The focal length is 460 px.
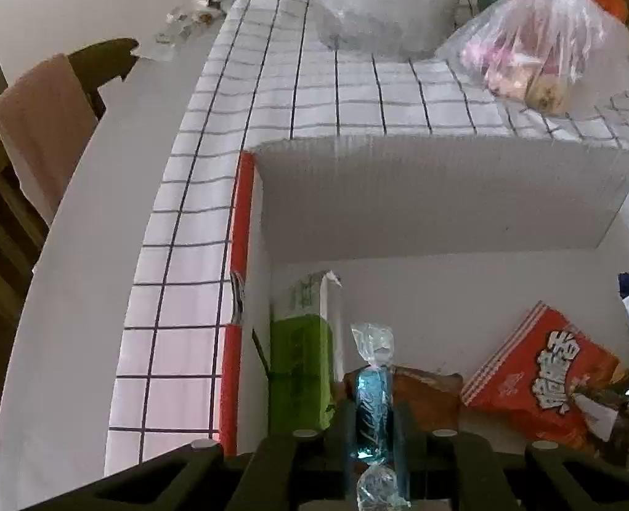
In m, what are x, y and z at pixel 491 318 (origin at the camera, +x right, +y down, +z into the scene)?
(0.126, 0.044, 0.312)

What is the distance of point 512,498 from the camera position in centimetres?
6.4

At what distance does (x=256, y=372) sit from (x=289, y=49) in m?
0.497

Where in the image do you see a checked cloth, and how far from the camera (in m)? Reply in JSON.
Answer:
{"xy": [379, 94], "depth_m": 0.499}

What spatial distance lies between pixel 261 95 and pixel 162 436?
38.6 centimetres

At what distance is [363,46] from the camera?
1.842 feet

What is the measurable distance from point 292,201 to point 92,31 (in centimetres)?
87.2

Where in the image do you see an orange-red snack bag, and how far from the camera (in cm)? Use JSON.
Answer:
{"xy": [544, 377], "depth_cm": 25.0}

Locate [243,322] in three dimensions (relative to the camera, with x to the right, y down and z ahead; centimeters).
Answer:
(-3.3, 3.0, 20.9)

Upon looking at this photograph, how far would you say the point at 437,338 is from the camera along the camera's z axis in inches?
12.01

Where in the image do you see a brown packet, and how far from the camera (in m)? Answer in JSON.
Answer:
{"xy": [431, 393], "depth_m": 0.226}

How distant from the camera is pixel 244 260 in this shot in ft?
0.744

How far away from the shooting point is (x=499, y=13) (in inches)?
17.55

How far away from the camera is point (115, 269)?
0.366 metres

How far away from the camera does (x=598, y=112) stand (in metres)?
0.482

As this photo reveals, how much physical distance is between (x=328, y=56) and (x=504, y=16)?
233 mm

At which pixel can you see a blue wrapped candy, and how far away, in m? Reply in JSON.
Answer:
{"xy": [373, 401], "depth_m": 0.131}

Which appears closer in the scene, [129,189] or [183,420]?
[183,420]

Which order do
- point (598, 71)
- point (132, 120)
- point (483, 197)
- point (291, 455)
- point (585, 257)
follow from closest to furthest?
point (291, 455), point (483, 197), point (585, 257), point (598, 71), point (132, 120)

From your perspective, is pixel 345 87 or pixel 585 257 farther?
pixel 345 87

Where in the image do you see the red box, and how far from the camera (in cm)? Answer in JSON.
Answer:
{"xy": [233, 235], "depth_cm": 23.3}

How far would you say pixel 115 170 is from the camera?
0.451 meters
